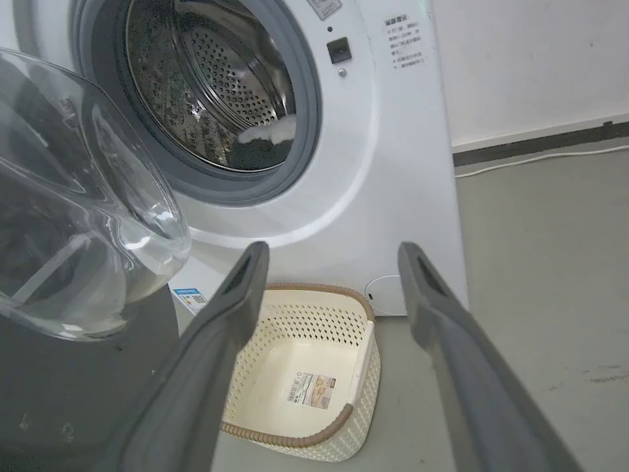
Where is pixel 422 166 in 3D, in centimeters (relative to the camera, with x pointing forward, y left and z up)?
(38.0, -12.8, 8.4)

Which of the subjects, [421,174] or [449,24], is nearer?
[421,174]

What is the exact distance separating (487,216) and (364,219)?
1.461 feet

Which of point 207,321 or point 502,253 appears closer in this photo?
point 207,321

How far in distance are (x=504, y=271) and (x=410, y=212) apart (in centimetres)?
32.5

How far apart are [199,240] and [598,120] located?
0.969 meters

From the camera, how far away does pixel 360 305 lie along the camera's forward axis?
505mm

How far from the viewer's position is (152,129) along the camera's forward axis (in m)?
0.529

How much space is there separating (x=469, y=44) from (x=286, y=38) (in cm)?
60.2

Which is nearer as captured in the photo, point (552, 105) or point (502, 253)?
point (502, 253)

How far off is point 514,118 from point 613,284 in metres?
0.482

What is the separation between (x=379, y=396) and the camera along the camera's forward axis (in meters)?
0.527

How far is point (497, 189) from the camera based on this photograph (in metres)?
0.795

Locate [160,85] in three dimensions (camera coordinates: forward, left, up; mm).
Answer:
(540, 261, 254)

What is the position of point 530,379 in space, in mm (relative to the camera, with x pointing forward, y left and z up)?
(464, -323, -215)

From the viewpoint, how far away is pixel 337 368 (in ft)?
1.924

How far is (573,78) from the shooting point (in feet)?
2.336

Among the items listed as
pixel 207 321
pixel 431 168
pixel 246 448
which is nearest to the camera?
pixel 207 321

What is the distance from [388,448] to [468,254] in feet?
1.349

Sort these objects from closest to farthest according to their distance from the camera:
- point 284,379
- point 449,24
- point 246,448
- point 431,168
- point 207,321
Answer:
point 207,321
point 431,168
point 246,448
point 284,379
point 449,24

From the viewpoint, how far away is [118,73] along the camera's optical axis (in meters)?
0.469

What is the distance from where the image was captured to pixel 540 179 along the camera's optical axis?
765 millimetres

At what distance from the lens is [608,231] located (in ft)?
1.941
